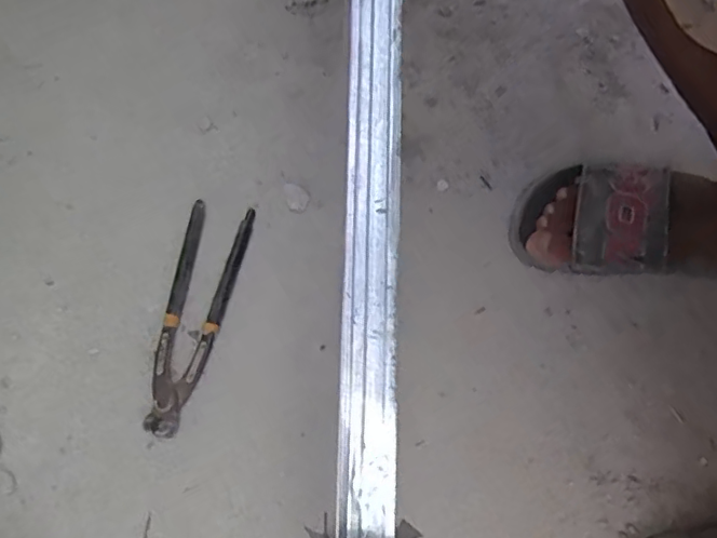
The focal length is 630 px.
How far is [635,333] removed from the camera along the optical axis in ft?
1.868

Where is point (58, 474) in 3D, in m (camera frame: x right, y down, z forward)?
(-0.252, 0.173, 0.527)

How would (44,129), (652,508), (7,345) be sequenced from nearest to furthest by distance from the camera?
1. (652,508)
2. (7,345)
3. (44,129)

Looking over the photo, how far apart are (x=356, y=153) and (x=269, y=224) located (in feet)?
0.741

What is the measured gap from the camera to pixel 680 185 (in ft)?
1.822

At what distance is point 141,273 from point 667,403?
1.605ft

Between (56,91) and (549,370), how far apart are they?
558 mm

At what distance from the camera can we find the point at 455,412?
21.31 inches

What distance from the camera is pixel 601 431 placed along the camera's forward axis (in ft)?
1.768

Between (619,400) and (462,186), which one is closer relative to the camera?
(619,400)

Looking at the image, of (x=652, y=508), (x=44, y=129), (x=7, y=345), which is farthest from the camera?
(x=44, y=129)

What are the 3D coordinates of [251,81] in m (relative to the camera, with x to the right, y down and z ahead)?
(-0.114, -0.199, 0.665)

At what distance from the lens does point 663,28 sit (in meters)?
0.374

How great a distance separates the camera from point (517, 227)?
58.7cm

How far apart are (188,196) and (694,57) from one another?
0.442 m

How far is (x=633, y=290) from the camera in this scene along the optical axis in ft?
1.913

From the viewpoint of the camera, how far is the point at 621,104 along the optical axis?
0.656 metres

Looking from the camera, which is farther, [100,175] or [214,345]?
[100,175]

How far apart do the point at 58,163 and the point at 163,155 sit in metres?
0.104

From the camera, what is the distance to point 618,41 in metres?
0.682

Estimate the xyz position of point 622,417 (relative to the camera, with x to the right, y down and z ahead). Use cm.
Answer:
(22.9, 12.9, 54.3)

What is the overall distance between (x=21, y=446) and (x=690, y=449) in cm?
57.1

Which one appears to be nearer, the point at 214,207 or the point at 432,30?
the point at 214,207
